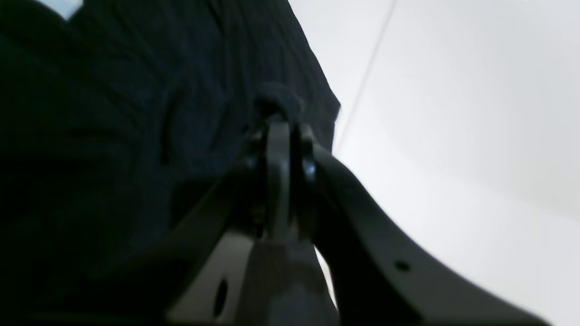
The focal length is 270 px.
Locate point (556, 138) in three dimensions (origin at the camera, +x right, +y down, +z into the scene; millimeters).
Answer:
(263, -25, 269)

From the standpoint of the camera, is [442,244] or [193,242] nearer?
[193,242]

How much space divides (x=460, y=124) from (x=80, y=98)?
307 mm

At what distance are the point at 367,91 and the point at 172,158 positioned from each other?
0.548ft

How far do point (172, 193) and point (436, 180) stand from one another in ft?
0.727

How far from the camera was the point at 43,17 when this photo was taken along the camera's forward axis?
0.185 meters

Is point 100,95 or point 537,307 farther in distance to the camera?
point 537,307

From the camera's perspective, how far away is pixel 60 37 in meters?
0.186

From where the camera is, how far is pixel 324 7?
231 millimetres

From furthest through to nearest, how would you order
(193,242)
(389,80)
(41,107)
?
(389,80) > (41,107) > (193,242)

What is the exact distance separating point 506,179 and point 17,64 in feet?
1.319

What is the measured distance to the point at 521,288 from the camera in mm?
253

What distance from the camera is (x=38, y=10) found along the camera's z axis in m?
0.185

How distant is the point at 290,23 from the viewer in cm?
22.2

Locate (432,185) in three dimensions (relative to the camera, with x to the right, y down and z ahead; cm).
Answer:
(12.6, 2.0, 24.3)

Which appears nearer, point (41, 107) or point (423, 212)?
point (41, 107)

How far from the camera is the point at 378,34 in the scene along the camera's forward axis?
9.42 inches

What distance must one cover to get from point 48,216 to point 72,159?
0.042 metres

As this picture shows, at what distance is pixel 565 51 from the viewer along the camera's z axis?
272mm

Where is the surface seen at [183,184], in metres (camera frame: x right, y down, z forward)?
(-0.078, 0.016, 0.198)

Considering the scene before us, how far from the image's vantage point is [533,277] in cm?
25.6

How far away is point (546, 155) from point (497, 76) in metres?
0.093

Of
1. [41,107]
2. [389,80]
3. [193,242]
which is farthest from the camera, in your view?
[389,80]
